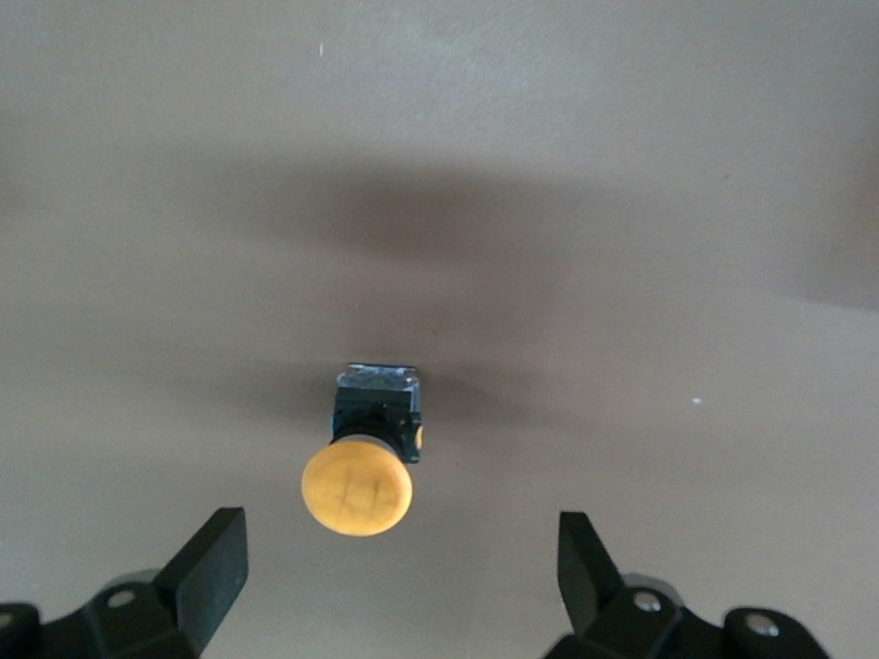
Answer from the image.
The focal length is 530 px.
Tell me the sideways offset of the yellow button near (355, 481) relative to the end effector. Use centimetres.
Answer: The lateral move that lines the hand up with the yellow button near (355, 481) is 1.9 cm to the left.
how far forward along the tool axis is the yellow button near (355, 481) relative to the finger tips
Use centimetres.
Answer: The forward offset of the yellow button near (355, 481) from the gripper's fingertips along the gripper's pointing direction is 2.0 cm.
